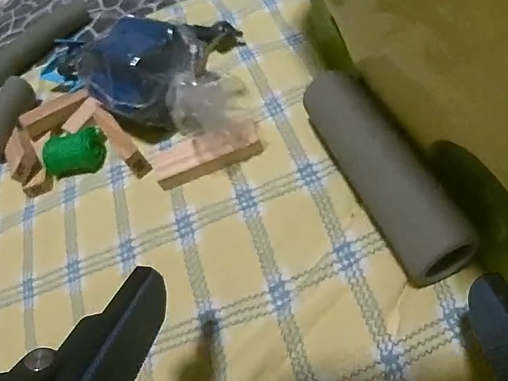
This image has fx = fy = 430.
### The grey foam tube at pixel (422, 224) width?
Approximately 2.7 cm.

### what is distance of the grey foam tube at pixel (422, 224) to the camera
About 14.0 cm from the camera.

